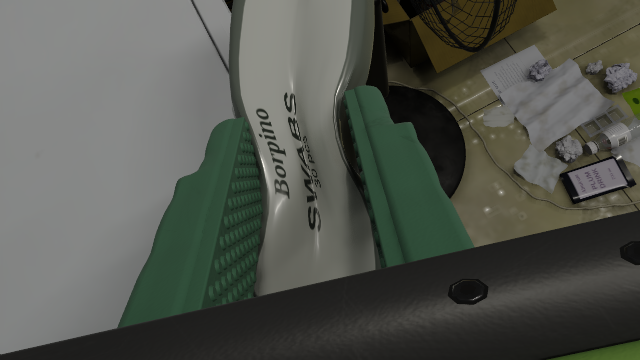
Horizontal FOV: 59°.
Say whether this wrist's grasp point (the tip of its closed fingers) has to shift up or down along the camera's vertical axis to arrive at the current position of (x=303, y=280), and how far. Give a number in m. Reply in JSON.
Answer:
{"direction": "down", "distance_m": 0.045}

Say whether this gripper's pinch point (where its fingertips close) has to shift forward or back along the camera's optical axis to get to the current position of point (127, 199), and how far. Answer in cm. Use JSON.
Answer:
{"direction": "forward", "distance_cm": 6.9}

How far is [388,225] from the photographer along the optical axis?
10.5 centimetres

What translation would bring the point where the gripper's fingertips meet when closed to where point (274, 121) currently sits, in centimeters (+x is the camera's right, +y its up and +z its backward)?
(-0.9, 0.5, 0.0)

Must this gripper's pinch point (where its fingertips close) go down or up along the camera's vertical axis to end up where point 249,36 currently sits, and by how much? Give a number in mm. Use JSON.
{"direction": "up", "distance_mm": 36}

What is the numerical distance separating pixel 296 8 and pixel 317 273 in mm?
95

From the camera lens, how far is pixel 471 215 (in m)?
1.409

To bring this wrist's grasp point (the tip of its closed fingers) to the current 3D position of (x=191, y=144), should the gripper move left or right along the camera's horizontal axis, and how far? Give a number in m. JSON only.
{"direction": "left", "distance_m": 0.053}

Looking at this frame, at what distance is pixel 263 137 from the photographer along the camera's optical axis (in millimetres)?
181

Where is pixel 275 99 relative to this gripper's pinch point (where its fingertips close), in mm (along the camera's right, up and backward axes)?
(-9, 13, -3)

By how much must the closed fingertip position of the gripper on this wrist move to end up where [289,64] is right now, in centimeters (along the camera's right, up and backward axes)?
(-0.5, 2.6, -1.0)

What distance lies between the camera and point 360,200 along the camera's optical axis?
179mm

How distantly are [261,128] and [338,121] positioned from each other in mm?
25

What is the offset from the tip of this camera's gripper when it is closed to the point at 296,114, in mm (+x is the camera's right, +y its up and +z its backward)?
(-2, 8, -5)

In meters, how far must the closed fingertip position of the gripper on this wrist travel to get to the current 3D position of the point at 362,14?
0.047

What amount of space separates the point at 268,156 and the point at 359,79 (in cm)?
4.1

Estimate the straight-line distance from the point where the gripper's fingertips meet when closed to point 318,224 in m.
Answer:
0.029

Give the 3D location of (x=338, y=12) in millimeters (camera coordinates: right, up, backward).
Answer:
(6, 57, -194)

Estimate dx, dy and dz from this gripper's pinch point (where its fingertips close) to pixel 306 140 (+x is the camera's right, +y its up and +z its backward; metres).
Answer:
(0.001, -0.001, -0.002)

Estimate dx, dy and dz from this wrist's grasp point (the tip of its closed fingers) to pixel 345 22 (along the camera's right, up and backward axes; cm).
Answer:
(1.4, 3.9, -0.6)
